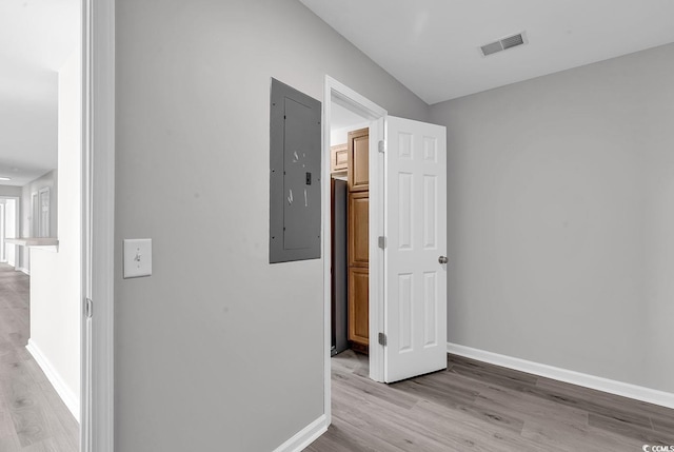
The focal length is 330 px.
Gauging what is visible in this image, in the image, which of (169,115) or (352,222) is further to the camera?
(352,222)

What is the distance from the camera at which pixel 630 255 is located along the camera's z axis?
2475 mm

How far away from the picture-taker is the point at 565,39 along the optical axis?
2.31 m

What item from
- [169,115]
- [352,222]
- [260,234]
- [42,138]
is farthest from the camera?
[42,138]

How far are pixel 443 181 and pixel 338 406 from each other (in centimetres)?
204

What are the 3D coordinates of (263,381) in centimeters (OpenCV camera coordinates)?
(-36, 78, 166)

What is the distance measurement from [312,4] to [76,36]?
4.87ft

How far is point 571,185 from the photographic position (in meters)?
2.73

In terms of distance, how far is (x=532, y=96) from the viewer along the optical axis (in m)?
2.91

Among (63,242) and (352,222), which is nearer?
(63,242)

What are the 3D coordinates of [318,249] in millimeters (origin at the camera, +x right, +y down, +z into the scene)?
(-112, 141, 2031)

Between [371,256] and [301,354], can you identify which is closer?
[301,354]

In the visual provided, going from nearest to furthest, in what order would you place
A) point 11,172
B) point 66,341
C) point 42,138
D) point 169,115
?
1. point 169,115
2. point 66,341
3. point 42,138
4. point 11,172

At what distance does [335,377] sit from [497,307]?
162 cm

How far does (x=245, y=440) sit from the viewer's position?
1556mm

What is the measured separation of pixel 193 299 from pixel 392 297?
170 centimetres

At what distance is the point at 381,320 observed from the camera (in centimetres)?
269

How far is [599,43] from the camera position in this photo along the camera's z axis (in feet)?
7.73

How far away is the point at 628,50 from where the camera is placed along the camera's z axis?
2.43 metres

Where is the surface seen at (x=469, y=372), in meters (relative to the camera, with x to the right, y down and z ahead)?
(1.14, 1.27, 2.88)

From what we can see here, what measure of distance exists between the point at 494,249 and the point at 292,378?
2.24 m

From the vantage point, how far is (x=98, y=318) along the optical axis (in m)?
1.06

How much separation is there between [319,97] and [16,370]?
3314 millimetres
